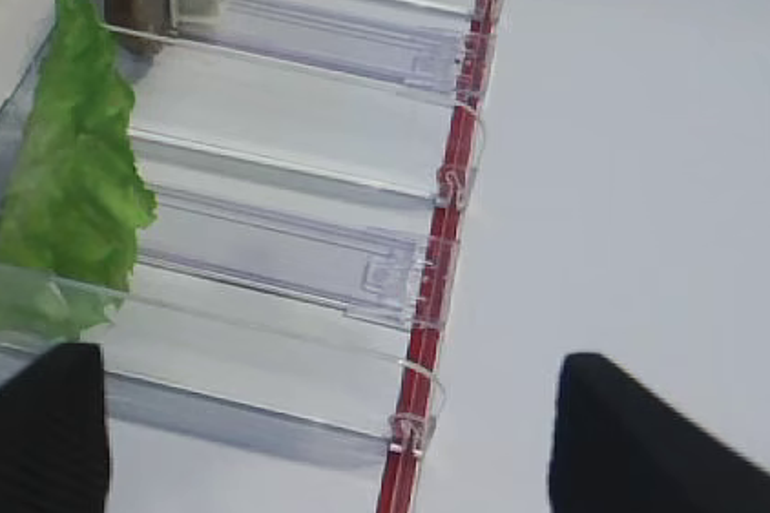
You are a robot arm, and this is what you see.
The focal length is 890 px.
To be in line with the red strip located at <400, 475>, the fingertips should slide 2.0 centimetres right.
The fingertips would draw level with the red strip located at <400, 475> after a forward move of 13.4 centimetres.
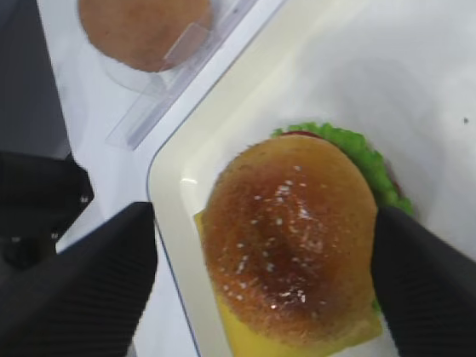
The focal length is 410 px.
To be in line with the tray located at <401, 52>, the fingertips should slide 7.5 centimetres right.
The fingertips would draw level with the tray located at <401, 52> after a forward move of 13.1 centimetres.
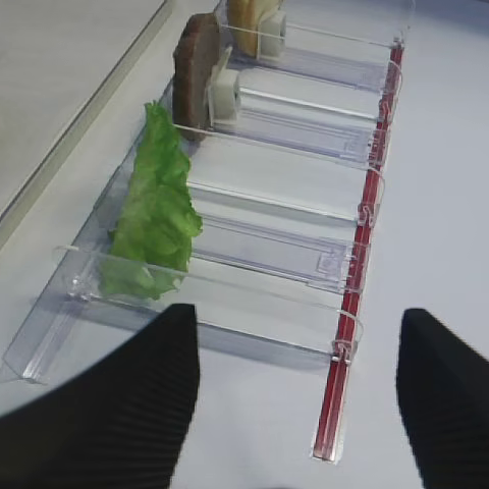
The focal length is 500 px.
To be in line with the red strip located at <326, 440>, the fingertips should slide 1.3 centimetres right.
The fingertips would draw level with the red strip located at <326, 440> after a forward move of 10.5 centimetres.
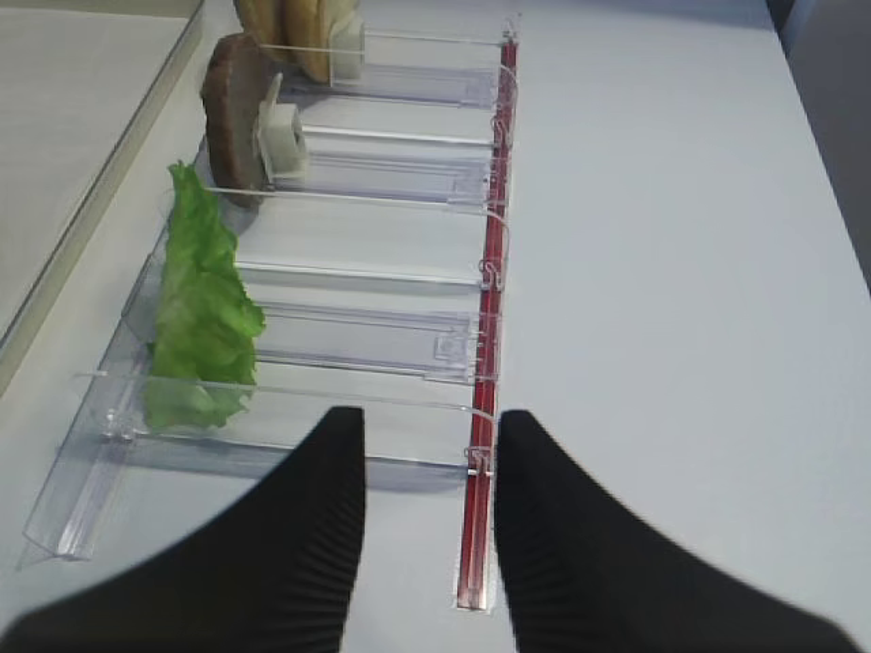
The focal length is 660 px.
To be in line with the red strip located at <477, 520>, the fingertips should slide 1.7 centimetres right.
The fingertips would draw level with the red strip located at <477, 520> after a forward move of 12.6 centimetres.
